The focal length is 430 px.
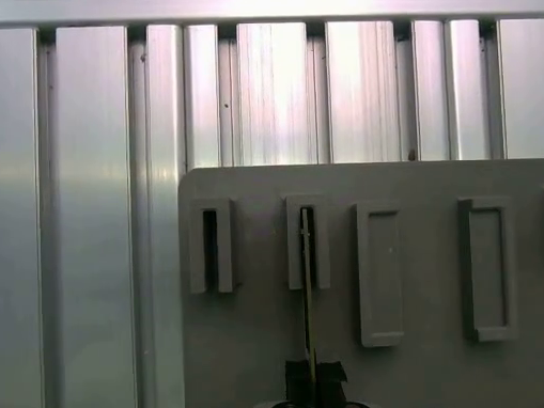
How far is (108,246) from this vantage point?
0.614 ft

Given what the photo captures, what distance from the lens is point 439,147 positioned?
190mm

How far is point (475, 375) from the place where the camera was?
6.88 inches

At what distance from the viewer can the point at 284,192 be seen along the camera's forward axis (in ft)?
0.59

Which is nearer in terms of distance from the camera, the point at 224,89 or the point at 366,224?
the point at 366,224

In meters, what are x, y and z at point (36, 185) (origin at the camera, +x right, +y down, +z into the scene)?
(-0.104, -0.008, 0.189)

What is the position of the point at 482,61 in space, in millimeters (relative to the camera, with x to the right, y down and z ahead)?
(98, -66, 194)

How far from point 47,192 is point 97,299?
53 millimetres

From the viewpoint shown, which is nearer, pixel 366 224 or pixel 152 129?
pixel 366 224

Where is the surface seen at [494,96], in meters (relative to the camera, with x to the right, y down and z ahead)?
(0.103, -0.050, 0.193)

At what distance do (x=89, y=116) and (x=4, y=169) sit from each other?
0.04m

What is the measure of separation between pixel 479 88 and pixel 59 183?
0.19 meters

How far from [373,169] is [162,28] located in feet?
0.37

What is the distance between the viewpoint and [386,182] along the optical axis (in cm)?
17.9

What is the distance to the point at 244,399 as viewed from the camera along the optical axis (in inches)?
6.88

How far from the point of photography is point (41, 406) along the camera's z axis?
0.18 m

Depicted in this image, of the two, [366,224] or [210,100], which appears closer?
[366,224]

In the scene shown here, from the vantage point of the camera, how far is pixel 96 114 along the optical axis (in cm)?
19.1

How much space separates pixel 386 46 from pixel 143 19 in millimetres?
110

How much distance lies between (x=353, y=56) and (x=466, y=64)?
0.172 feet

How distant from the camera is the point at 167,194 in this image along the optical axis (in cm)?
18.9
